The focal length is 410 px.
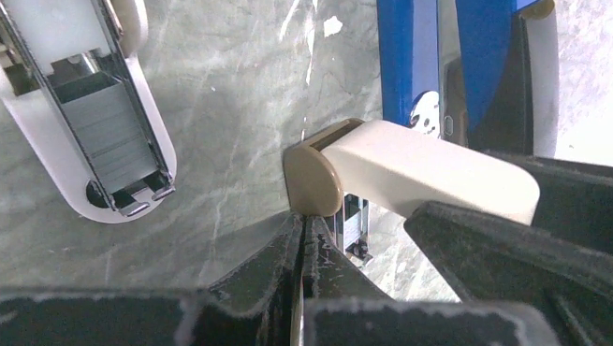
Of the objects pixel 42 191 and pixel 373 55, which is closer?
pixel 42 191

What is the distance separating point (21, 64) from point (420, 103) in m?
0.141

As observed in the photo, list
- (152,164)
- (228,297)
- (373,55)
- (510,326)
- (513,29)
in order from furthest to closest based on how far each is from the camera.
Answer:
1. (373,55)
2. (513,29)
3. (152,164)
4. (228,297)
5. (510,326)

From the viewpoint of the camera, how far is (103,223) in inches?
4.27

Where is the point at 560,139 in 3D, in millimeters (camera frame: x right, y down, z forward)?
(232, -30, 358)

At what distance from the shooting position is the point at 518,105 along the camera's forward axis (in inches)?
5.15

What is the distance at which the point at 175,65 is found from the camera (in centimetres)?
10.8

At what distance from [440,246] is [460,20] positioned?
0.078 m

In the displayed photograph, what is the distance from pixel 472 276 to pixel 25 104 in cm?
10.7

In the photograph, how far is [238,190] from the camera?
134 mm

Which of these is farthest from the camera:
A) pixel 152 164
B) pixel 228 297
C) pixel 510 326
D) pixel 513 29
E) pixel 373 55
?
pixel 373 55

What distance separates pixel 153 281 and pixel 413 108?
119mm

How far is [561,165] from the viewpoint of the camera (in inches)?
4.03

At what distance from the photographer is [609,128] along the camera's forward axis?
1.585 feet

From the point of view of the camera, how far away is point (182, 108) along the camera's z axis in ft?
0.372

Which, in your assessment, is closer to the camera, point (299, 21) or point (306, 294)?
point (306, 294)

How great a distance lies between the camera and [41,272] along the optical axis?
10.2cm

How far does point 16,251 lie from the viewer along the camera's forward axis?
3.81 inches

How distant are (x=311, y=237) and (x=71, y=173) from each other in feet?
0.202

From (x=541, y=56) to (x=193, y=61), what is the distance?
10.9 centimetres

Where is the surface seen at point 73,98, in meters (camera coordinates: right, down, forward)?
(-0.045, -0.014, 0.079)

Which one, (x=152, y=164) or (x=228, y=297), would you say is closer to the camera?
(x=228, y=297)

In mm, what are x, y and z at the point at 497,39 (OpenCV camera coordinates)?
(62, -43, 127)
